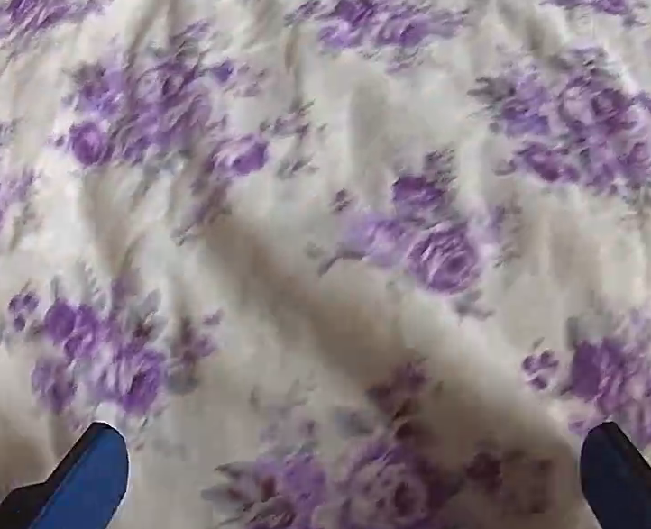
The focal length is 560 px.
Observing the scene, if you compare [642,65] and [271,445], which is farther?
[642,65]

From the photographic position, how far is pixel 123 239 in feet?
0.55

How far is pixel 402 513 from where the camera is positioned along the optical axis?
0.12 meters

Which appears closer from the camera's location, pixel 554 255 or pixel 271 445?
pixel 271 445

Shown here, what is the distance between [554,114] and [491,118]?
2.5 cm

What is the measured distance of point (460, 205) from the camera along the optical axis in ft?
0.54

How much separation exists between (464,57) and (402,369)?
0.12 meters

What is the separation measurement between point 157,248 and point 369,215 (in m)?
0.07

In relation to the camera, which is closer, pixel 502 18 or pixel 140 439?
pixel 140 439

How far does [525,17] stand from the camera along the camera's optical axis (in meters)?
0.20

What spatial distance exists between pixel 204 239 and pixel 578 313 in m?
0.11

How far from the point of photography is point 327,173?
6.84 inches

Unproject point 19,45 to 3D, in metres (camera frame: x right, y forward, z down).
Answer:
(-0.132, 0.198, -0.094)

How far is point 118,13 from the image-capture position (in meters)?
0.21

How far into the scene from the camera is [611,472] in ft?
0.30

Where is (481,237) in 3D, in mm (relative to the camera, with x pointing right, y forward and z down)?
(46, 160, -8)

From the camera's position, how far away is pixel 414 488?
0.13m

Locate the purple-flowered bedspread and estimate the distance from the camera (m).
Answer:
(358, 190), 0.170 m
